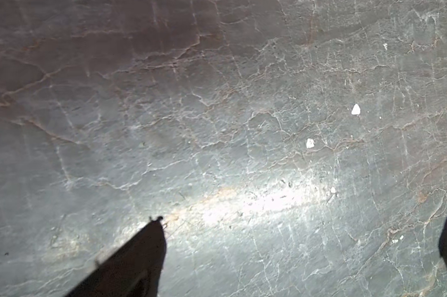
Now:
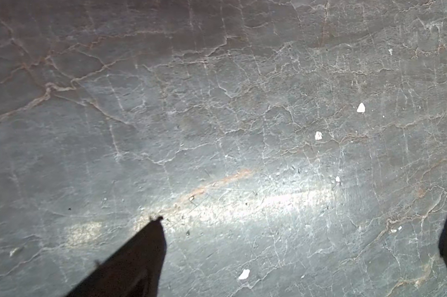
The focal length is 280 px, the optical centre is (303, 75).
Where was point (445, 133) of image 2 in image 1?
[445, 132]
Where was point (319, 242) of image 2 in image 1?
[315, 262]
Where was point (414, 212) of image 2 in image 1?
[416, 219]
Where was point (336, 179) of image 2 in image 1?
[332, 190]
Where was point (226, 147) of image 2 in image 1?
[203, 163]
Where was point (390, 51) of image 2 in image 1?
[384, 46]
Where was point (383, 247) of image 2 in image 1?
[384, 260]
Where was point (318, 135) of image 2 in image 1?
[309, 143]
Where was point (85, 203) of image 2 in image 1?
[28, 245]
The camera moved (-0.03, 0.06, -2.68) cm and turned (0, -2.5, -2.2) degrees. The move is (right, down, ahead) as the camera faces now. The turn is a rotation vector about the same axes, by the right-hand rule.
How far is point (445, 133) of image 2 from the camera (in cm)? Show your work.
Same point in image 1: (445, 132)
Lens distortion: small
Without the rotation = (445, 132) rotated by (0, 2.5, 2.2) degrees = (458, 139)
Parallax in x = 458 - 445 = 13 px
Pixels from centre = 458 - 303 = 155 px
Depth = (focal length · move right - pixels from centre · move ahead) / parallax = (280 · (-0.03) - 155 · (-2.68)) / 13 = (-8.4 - (-415.4)) / 13 = 407 / 13 = 31.3 cm
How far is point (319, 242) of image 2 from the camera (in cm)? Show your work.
Same point in image 1: (315, 262)
Lens distortion: small, but non-square pixels can throw off triangulation
Depth by eye ≈ 24.6 cm
